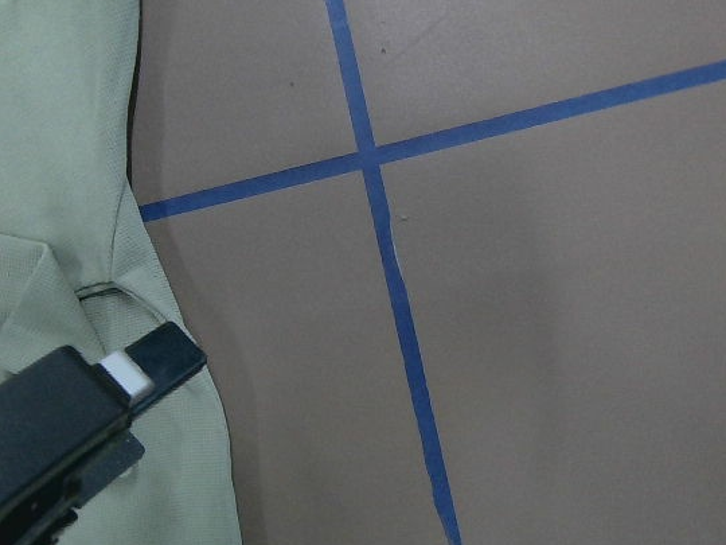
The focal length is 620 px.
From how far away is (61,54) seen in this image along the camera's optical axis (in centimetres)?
36.5

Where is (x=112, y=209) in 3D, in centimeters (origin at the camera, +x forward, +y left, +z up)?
(34.5, 13.9, 3.5)

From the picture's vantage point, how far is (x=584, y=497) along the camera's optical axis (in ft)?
1.061

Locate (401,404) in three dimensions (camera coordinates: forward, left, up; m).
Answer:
(0.336, -0.021, -0.072)

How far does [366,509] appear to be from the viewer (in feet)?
1.097

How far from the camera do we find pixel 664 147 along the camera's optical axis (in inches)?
13.05

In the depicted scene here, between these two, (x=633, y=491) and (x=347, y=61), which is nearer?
(x=633, y=491)

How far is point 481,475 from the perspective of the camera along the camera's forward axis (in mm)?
329

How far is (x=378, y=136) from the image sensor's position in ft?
1.142

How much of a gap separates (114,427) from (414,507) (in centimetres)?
20.0

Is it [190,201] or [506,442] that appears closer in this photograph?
[506,442]

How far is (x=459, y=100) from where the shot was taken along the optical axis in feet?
1.131

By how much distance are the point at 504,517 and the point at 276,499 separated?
12.3 cm

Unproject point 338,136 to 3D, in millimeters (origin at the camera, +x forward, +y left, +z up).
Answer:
(351, 14, 76)

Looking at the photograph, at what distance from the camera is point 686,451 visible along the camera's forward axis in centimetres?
32.0

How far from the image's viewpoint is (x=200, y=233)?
35.4 cm

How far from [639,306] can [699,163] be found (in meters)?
0.082

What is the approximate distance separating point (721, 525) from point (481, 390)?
0.138 meters

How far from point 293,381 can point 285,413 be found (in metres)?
0.018

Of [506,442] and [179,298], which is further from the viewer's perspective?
[179,298]
